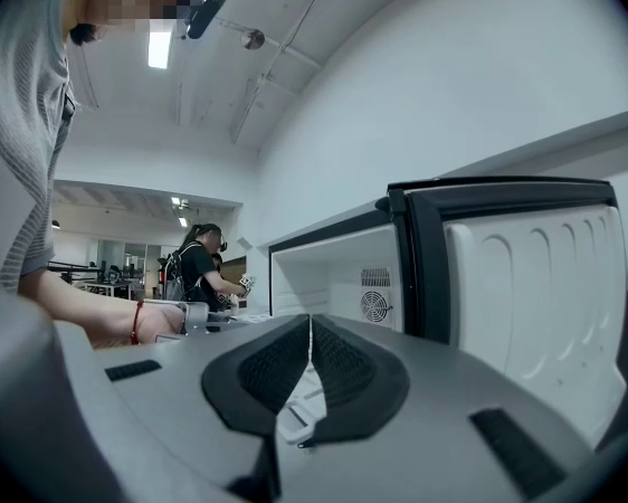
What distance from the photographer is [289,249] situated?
0.396 metres

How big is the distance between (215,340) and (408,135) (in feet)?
2.922

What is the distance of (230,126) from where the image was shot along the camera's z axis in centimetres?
196.2

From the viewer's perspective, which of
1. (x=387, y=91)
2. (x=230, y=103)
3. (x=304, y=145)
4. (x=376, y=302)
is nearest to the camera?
(x=376, y=302)

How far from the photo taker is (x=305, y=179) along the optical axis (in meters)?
1.250

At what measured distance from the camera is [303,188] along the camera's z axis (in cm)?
127.1

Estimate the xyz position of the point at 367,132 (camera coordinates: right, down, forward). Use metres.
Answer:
(0.296, -0.643, 0.771)

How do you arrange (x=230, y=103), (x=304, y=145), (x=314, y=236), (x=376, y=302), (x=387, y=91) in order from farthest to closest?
(x=230, y=103) → (x=304, y=145) → (x=387, y=91) → (x=376, y=302) → (x=314, y=236)

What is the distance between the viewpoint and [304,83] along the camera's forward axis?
4.179ft

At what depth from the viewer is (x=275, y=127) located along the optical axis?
1866mm

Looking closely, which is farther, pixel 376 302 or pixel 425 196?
pixel 376 302

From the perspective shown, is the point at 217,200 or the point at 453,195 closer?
the point at 453,195

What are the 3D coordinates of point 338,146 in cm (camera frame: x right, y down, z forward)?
(15.8, -66.3, 95.3)

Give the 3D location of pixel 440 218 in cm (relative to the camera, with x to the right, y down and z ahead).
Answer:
(10.2, -2.4, 11.6)

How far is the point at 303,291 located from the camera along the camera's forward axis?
0.507 m

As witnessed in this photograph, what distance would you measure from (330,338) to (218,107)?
275.8 centimetres

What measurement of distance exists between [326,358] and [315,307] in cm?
44.5

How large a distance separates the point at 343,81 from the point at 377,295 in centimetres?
143.1

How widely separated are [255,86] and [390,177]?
184.4 centimetres

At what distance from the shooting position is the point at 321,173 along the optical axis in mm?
1091

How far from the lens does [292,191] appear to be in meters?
1.417

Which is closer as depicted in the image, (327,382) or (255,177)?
(327,382)

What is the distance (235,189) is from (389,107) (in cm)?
207.1
